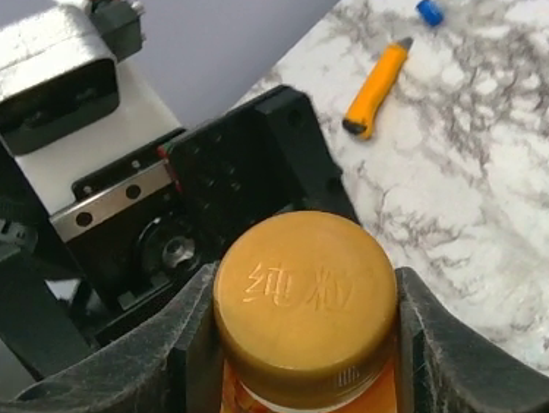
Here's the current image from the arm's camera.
1. Is the spot at (444, 359) less than 200 millimeters from the camera? Yes or no?
yes
2. Estimate the distance between the camera and the spot at (233, 248).
127 millimeters
3. Of the spot at (54, 101) and the spot at (355, 57), which has the smaller depth?
the spot at (54, 101)
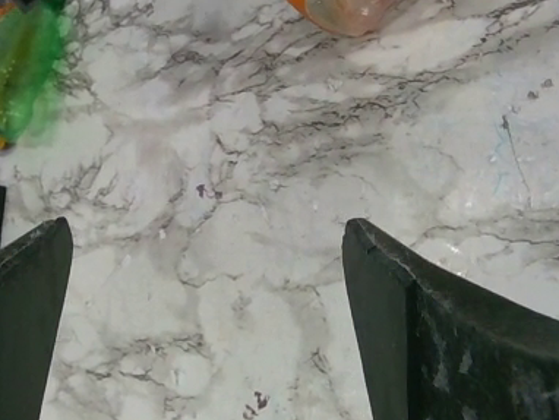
4. Is the spot at (149, 189) less than 200 millimeters from the camera? Yes or no?
no
5. Estimate the distance between the camera and the spot at (458, 299).
95 millimeters
6. Of the spot at (171, 110) and the spot at (381, 35), which has the smaller depth?
the spot at (381, 35)
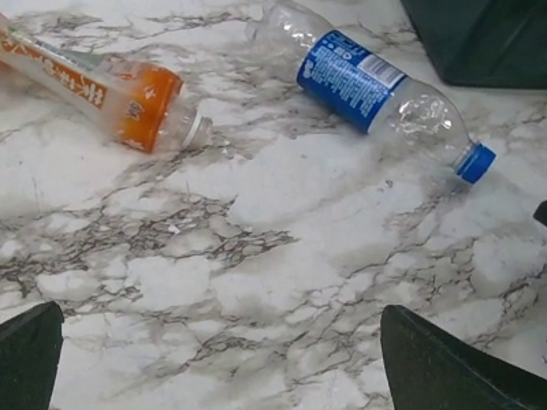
7. Is the spot at (464, 362) less than 200 millimeters from the camera? Yes or no?
yes
8. Estimate the distance between the camera and the spot at (90, 97).
389 millimeters
9. Of the spot at (353, 316) and the spot at (450, 114), which has the smaller depth?
the spot at (353, 316)
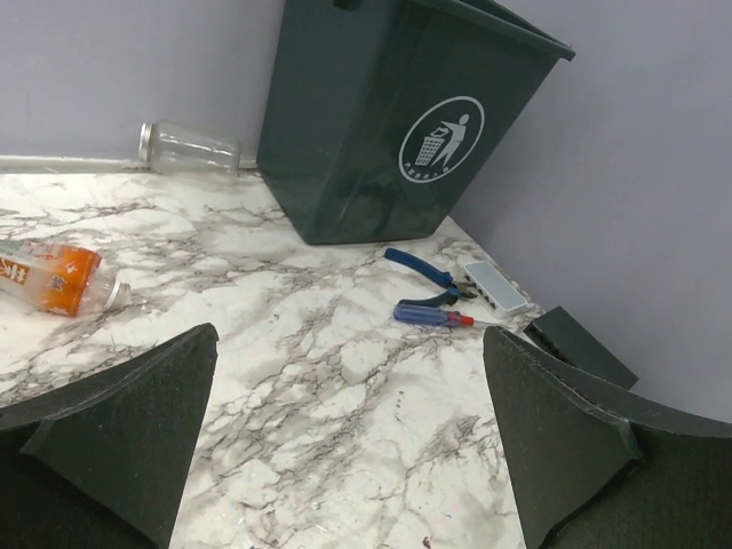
10. Is the spot at (37, 135) less than 900 millimeters from the camera? Yes or no?
yes
11. Estimate the distance between the camera and the spot at (629, 351).
698 millimeters
12. Of the spot at (596, 177) and the spot at (96, 169), which has the smaller depth?
the spot at (96, 169)
